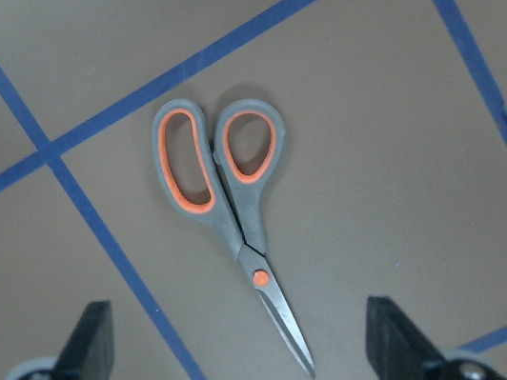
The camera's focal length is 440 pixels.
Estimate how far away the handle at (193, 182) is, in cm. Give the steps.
True size ~ 3.1 cm
Edges: (164, 192), (217, 175)
Size in pixels = sqrt((217 - 164)**2 + (192 - 175)**2) = 56 px
Distance = focal length * true size / size in pixels = 440 * 3.1 / 56 = 24.4 cm
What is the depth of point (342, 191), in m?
0.247
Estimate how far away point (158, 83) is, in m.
0.242
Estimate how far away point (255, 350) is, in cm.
26.9
